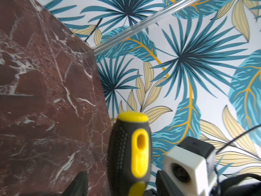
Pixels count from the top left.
EE-frame delta to the screwdriver at (128, 148): Right 4 mm, up 41 mm, back 16 mm
